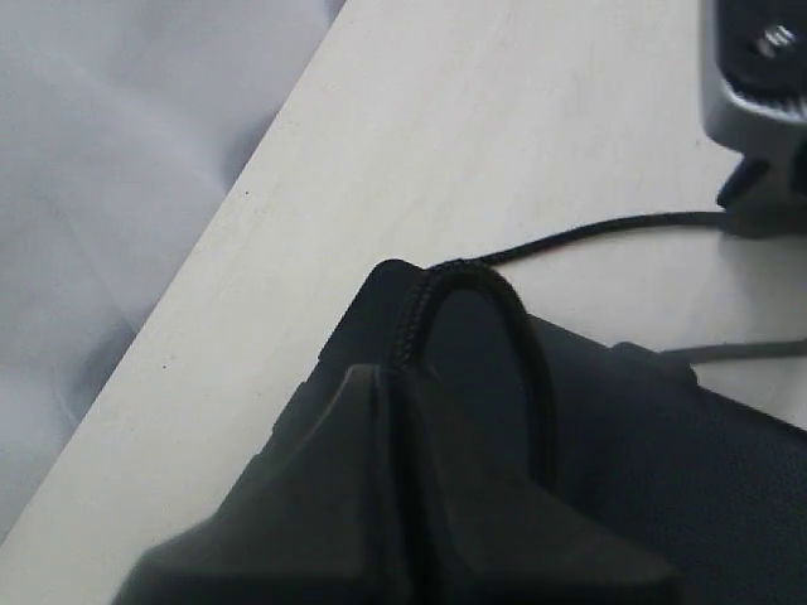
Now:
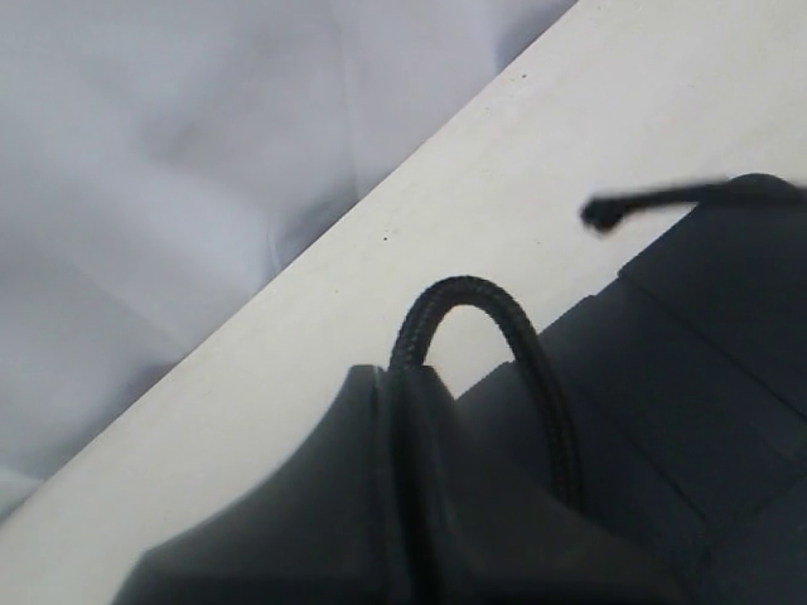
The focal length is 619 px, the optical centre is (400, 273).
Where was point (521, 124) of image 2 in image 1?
[253, 234]
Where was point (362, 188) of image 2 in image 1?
[134, 323]
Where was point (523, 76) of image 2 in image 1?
[247, 192]
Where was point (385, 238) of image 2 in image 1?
[164, 365]
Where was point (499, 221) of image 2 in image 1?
[253, 323]
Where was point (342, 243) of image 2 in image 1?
[128, 380]
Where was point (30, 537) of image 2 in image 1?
out of view
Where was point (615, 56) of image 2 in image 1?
[311, 162]
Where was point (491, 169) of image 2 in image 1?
[238, 279]
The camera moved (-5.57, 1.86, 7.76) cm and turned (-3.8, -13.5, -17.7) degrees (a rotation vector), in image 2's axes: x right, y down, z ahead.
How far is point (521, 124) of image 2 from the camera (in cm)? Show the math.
Same point in image 1: (253, 234)
Lens distortion: small
Without the rotation = (253, 234) rotated by (3.8, 13.5, 17.7) degrees = (423, 174)
Parallax in x = 423 − 521 = -98 px
Pixels from centre = 423 − 400 = 23 px
Depth = (focal length × move right − pixels from centre × move ahead) ÷ parallax = (619 × (-5.57) − 23 × 7.76) ÷ (-98) = (-3447.83 − 178.48) ÷ (-98) = -3626.31 ÷ (-98) = 37.0 cm
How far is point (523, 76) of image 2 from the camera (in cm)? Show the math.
Same point in image 1: (247, 192)
Lens distortion: small
Without the rotation = (247, 192) rotated by (3.8, 13.5, 17.7) degrees = (430, 133)
Parallax in x = 430 − 523 = -93 px
Pixels from centre = 430 − 400 = 30 px
Depth = (focal length × move right − pixels from centre × move ahead) ÷ parallax = (619 × (-5.57) − 30 × 7.76) ÷ (-93) = (-3447.83 − 232.8) ÷ (-93) = -3680.63 ÷ (-93) = 39.6 cm
